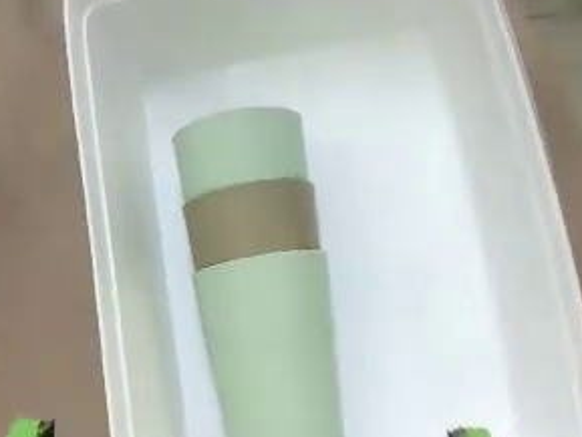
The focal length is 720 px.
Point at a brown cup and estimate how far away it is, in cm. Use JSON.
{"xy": [256, 218], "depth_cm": 36.9}
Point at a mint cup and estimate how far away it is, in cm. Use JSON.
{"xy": [266, 305], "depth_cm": 36.4}
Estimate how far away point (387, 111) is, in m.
0.42
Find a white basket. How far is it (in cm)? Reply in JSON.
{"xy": [391, 53], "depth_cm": 42.6}
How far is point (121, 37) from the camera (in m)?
0.43
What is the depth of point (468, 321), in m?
0.39
